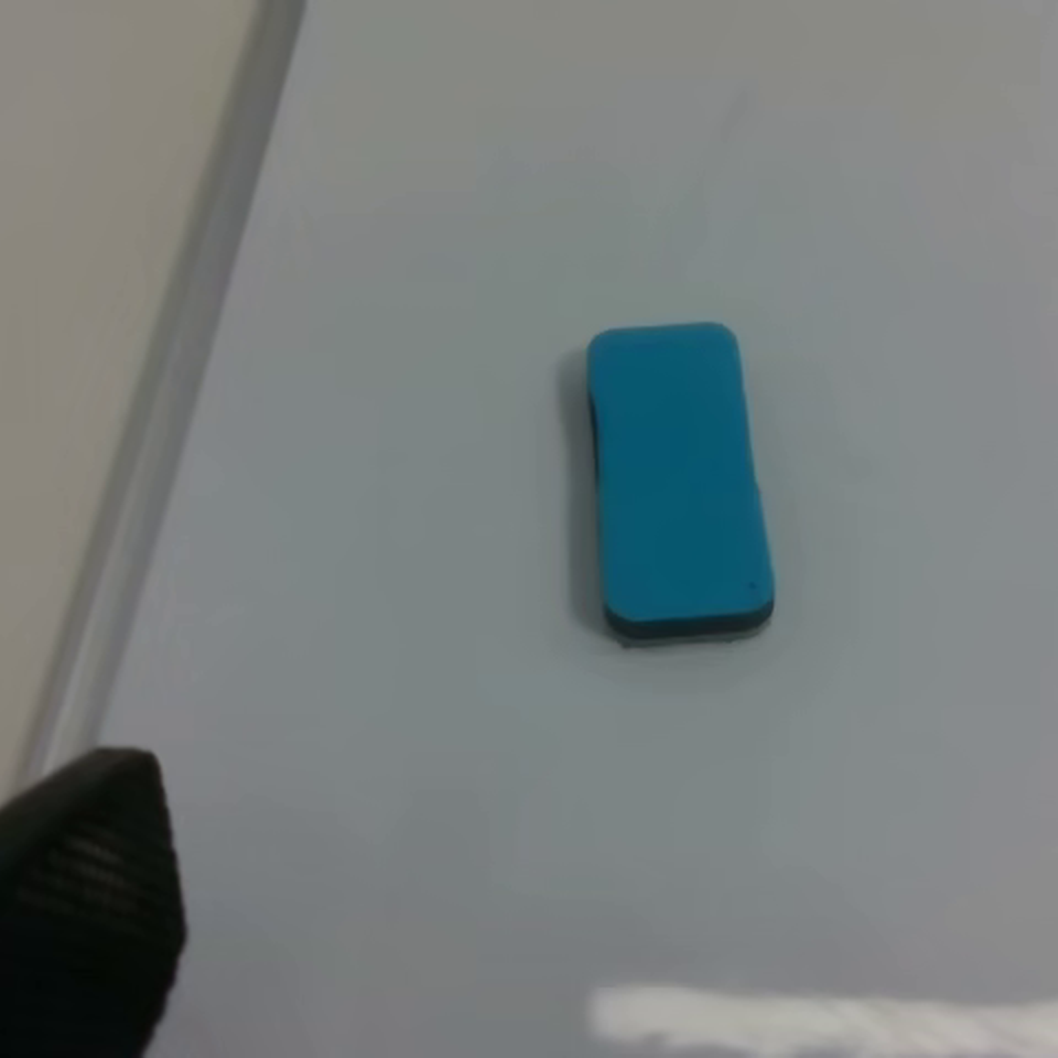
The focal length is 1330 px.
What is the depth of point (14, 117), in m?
0.447
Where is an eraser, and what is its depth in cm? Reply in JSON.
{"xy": [675, 479], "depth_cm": 35.8}
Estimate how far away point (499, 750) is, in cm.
33.2
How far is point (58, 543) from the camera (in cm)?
36.5
